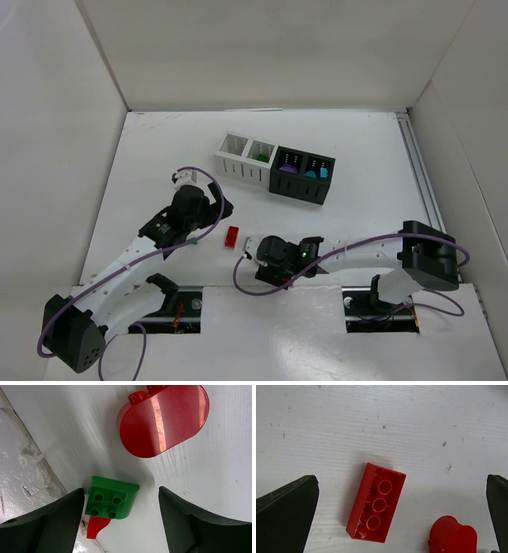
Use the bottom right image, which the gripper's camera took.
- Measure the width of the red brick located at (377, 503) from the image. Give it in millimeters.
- around 37 mm
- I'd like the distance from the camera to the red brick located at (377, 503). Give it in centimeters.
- around 24.8 cm
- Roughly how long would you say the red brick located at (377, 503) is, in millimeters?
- around 64 mm
